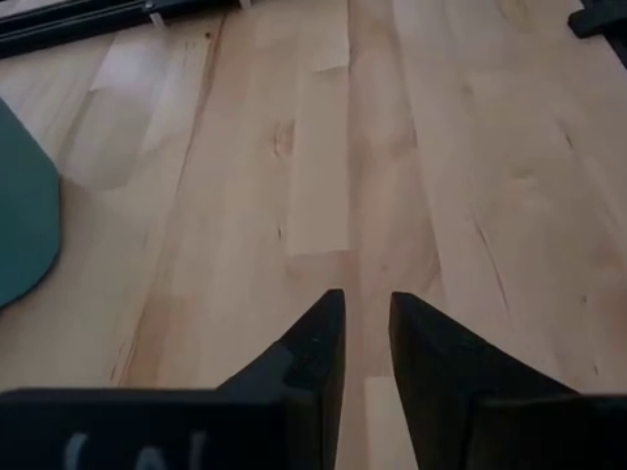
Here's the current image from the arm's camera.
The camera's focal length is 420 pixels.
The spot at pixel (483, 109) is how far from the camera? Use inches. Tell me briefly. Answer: Roughly 11.6 inches from the viewpoint.
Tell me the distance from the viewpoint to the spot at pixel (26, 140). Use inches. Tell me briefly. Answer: It's about 13.4 inches away.
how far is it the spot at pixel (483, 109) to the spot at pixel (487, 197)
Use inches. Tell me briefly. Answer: Around 3.2 inches, point to point.
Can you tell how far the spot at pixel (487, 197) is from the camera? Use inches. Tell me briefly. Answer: 10.0 inches or so.
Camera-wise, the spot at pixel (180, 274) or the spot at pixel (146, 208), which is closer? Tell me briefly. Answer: The spot at pixel (180, 274) is in front.
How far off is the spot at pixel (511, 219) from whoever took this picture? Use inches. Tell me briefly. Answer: Maybe 9.4 inches.
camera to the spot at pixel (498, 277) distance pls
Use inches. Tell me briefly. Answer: 8.8 inches or so.
